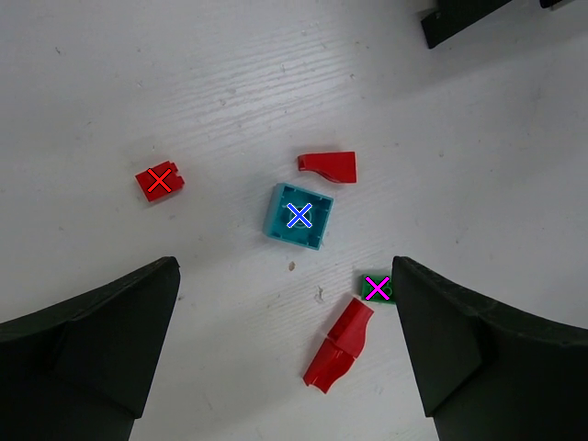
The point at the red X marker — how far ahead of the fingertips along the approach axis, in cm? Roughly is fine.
6 cm.
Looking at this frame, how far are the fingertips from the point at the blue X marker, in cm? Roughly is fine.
6 cm.
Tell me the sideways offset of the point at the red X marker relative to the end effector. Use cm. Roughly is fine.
Left 7 cm.
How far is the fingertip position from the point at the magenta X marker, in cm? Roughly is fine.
11 cm.
